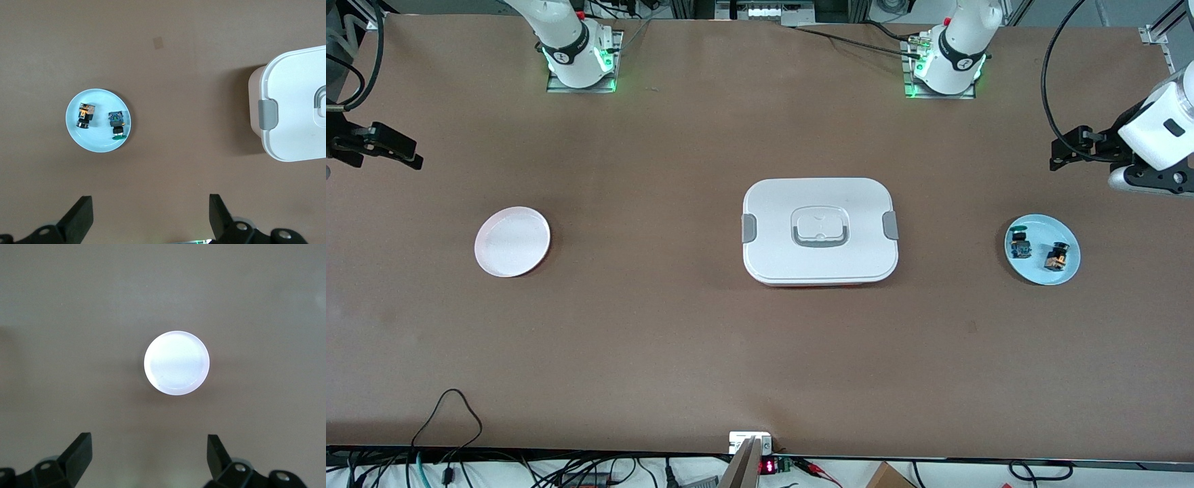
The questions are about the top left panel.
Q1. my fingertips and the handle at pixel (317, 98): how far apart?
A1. ~415 mm

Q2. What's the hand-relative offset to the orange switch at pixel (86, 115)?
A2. left by 204 mm, up by 54 mm, forward by 375 mm

